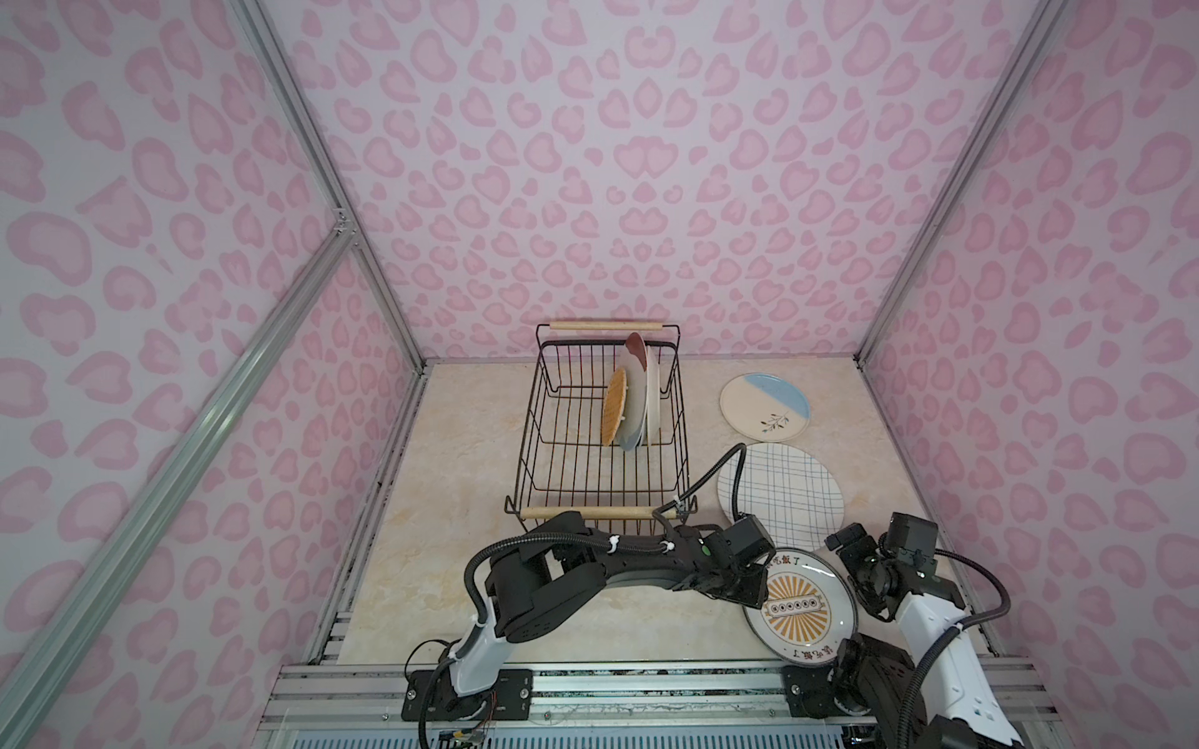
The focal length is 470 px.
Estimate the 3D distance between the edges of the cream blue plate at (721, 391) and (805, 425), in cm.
21.1
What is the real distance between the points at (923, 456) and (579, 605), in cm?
92.2
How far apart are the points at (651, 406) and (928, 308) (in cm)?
66.3
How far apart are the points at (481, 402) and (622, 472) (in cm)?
40.6
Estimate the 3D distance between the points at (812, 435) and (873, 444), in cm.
13.5
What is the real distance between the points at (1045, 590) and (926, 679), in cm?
44.8
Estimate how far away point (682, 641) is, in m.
0.805
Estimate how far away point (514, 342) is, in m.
1.227
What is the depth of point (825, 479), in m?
0.989
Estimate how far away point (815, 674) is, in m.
0.761
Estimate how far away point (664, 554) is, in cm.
58.2
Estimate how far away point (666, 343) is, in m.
1.058
